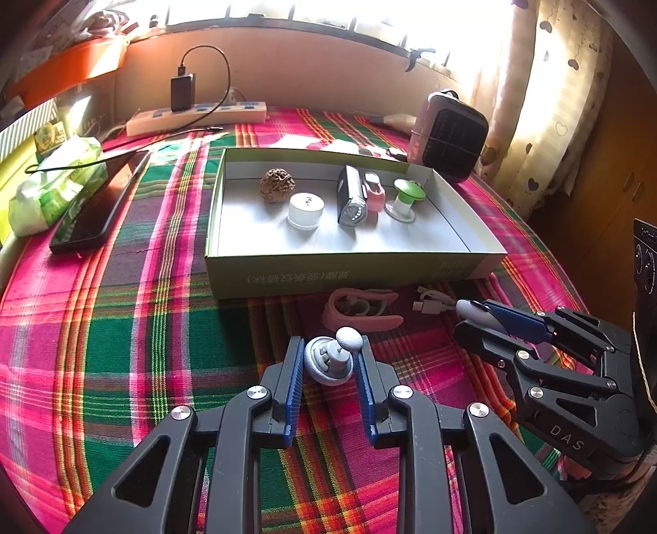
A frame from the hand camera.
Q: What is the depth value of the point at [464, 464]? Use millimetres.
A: About 52 millimetres
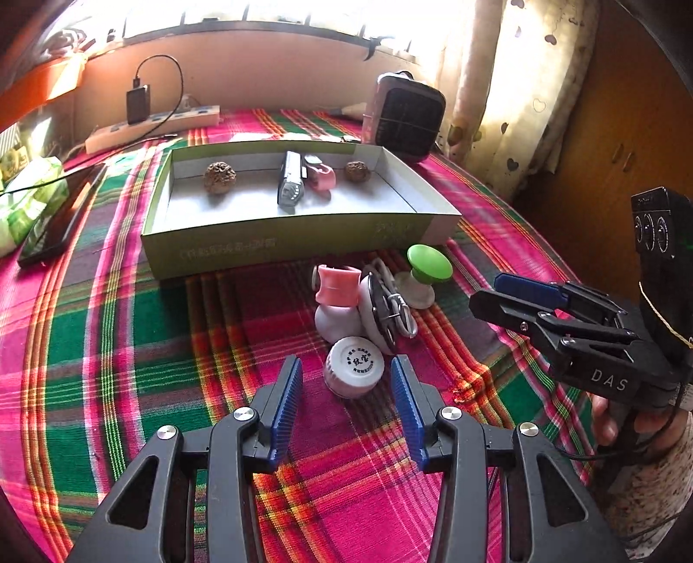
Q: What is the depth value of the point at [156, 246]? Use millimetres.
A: About 119 millimetres
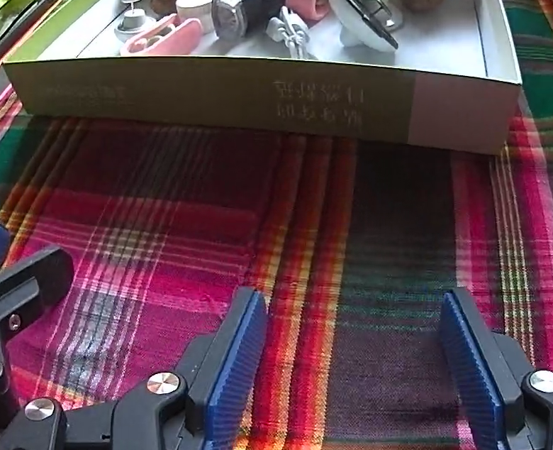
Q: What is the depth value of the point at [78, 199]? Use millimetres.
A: About 173 millimetres
